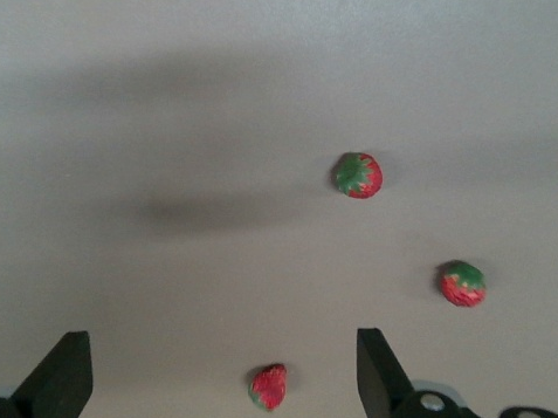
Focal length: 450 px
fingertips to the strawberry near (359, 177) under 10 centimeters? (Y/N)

N

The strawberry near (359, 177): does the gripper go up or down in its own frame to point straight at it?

up

